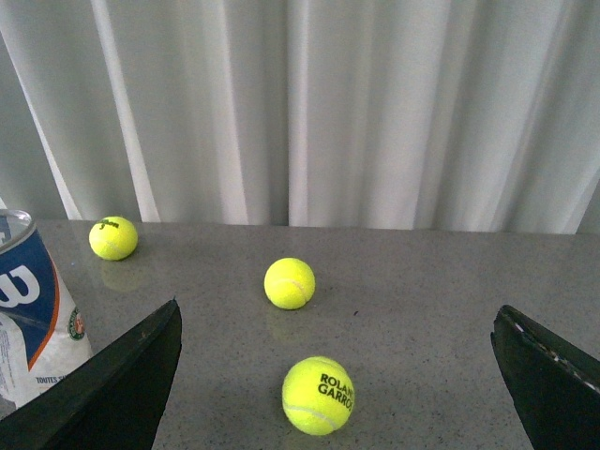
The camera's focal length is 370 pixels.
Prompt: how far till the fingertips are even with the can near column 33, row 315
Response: 11.6 cm forward.

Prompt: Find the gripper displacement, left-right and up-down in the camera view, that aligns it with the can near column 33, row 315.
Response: 19.4 cm left and 11.0 cm down in the end effector's frame.

